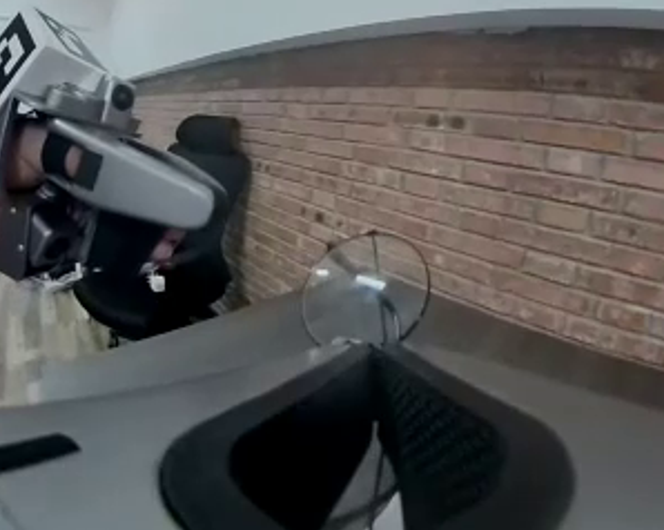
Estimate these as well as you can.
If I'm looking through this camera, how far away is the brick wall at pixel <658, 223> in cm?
46.9
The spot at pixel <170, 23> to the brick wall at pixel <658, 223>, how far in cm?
239.3
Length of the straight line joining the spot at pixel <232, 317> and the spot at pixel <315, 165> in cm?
61.4
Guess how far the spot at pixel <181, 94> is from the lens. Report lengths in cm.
189.9
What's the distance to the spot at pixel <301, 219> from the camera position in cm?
121.8
